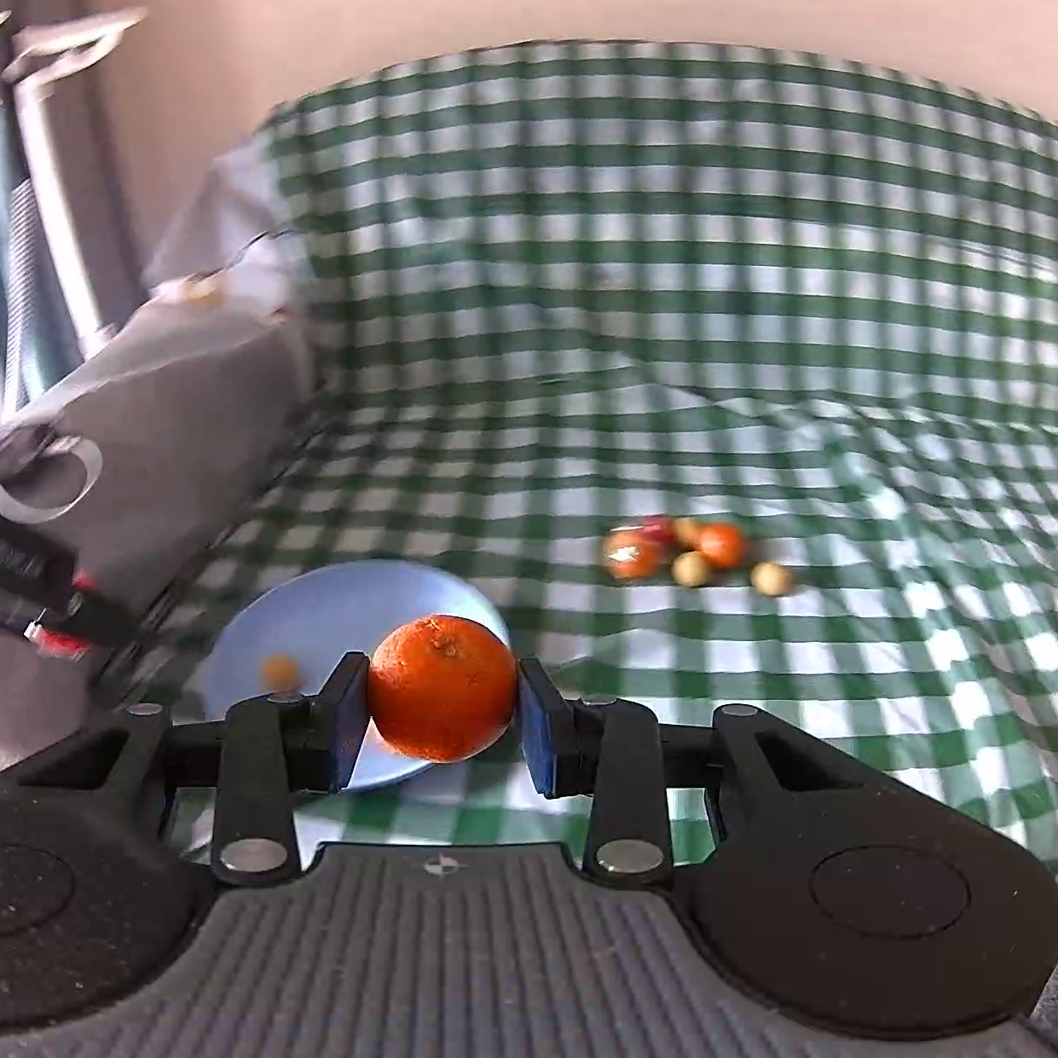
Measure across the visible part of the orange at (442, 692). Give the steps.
Real size ≈ 3.0 cm
Edges: (442, 615), (442, 761)
Apparent size = 761 - 615 = 146 px
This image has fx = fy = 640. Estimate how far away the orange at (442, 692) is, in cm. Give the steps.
Depth = focal length · real size / apparent size = 640 · 3.0 / 146 = 13.2 cm
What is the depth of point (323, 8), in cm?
70.2
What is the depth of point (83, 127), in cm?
79.2
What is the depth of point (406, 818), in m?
0.33
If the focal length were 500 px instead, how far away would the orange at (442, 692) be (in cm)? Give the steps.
Depth = focal length · real size / apparent size = 500 · 3.0 / 146 = 10.3 cm
